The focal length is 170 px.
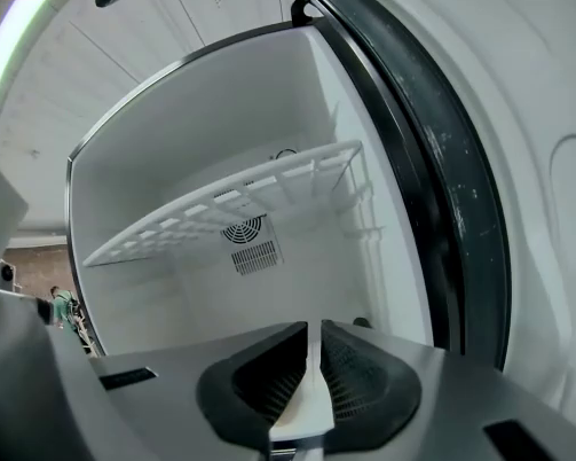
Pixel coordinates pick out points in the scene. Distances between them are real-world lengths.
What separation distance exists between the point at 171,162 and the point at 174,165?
12 mm

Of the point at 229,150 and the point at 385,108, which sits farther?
the point at 229,150

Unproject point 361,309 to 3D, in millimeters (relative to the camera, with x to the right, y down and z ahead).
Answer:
(135, 148, 289)

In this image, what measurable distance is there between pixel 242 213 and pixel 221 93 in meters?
0.163

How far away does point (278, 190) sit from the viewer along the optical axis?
0.189 metres

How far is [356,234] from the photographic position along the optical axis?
0.208 m

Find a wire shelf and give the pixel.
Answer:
(230,200)

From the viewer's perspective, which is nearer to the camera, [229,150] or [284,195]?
[284,195]

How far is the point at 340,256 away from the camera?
30.4cm

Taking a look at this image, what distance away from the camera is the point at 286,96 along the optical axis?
0.221m

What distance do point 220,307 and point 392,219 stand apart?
35.8 centimetres

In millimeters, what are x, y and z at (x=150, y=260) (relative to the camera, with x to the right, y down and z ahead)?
(-257, 54, 283)

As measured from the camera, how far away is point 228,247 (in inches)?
13.32

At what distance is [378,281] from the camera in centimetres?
17.3

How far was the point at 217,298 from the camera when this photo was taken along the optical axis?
34.1 centimetres

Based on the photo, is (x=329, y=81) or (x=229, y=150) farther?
(x=229, y=150)

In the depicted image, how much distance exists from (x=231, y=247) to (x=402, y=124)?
32.6 centimetres

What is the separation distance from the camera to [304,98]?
0.714 ft
